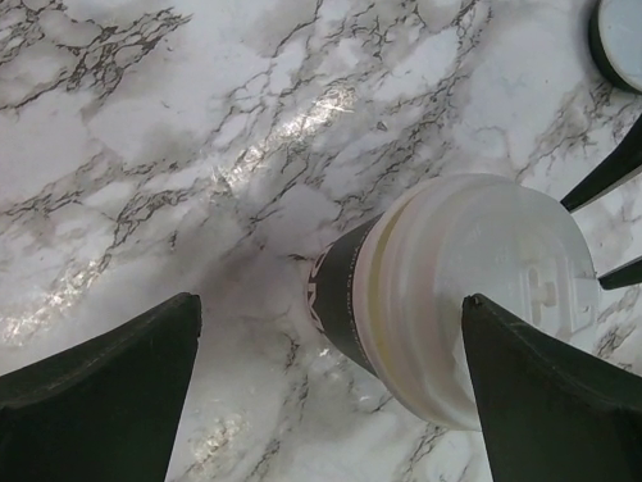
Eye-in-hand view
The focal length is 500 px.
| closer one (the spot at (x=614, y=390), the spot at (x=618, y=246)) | spot at (x=614, y=390) |
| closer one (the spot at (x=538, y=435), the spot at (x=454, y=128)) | spot at (x=538, y=435) |
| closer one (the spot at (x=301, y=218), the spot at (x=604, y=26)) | spot at (x=301, y=218) |
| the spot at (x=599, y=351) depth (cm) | 33.4 |
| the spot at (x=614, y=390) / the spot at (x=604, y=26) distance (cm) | 34.7 |
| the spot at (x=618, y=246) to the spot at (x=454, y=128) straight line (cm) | 15.5 |
